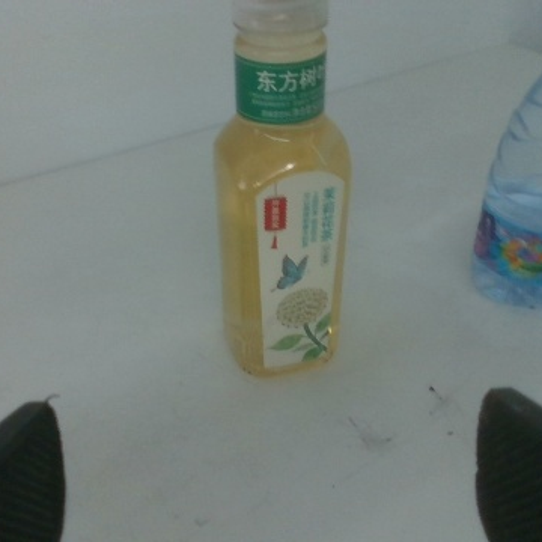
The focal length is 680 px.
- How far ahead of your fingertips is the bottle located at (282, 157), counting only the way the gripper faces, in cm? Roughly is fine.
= 19
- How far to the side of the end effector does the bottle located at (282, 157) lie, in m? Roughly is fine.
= right: 0.01
